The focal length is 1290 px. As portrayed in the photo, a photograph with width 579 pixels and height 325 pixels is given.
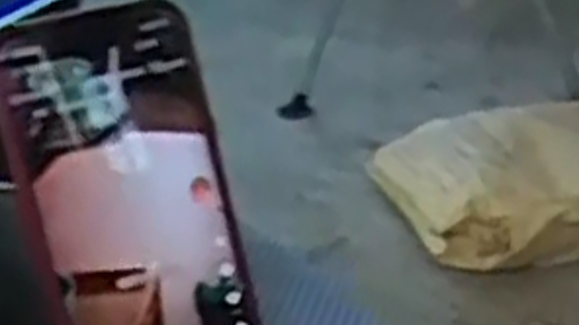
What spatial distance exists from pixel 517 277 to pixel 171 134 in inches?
64.41

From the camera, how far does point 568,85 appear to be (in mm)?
2870

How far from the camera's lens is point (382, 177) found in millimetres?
2434

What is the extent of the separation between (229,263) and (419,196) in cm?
169.3

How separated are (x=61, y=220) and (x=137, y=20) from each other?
0.260 ft

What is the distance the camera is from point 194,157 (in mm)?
503

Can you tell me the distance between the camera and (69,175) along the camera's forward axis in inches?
19.08

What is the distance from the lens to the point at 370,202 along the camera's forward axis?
2.283 m

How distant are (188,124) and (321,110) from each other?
243.4 cm

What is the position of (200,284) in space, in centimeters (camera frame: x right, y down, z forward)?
(-3.4, 4.7, 50.7)

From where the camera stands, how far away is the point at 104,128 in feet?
1.594

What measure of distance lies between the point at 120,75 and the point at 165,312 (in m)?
0.092

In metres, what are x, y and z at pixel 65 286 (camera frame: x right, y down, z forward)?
(-0.082, 0.046, 0.484)

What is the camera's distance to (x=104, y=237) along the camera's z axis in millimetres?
493

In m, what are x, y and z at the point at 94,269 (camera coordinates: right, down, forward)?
(-0.072, 0.040, 0.492)

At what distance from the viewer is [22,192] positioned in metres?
0.484

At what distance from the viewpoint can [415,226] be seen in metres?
2.167
